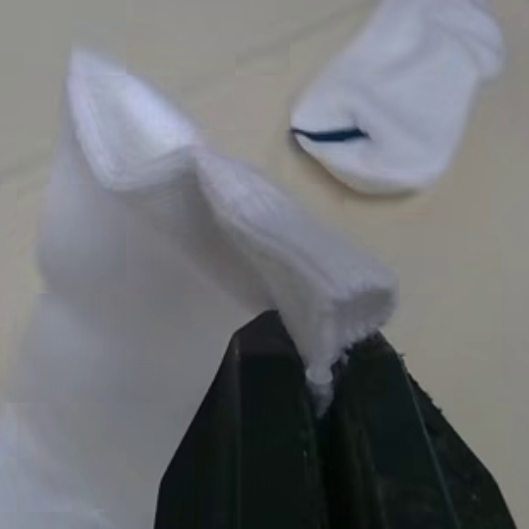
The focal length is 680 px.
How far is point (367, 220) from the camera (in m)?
0.311
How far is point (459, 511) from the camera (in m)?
0.061
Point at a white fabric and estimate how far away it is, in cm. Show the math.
Position in the image: (412, 70)
Edge pixels: (354, 41), (463, 129)
Size in the image = sqrt((463 - 354)^2 + (129 - 41)^2) = 140 px
Actual size ≈ 7.9 cm
Depth = focal length * actual size / size in the image = 680 * 7.9 / 140 = 38.4 cm
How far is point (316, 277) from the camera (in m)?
0.076
